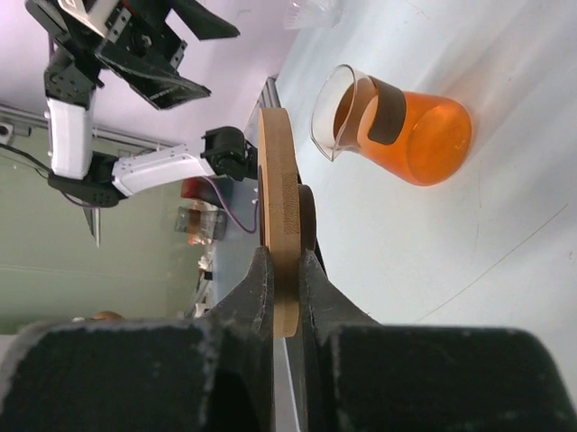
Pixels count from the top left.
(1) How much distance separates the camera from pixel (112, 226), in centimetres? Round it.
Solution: 136 centimetres.
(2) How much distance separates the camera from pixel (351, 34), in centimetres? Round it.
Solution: 55 centimetres.
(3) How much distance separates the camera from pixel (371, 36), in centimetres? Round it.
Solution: 50 centimetres.
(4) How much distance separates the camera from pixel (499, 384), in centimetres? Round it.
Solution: 3 centimetres.
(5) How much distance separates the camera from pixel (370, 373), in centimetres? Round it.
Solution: 3 centimetres.
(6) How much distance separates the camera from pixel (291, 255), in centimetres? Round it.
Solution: 13 centimetres.
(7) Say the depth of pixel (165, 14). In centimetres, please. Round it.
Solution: 44 centimetres.
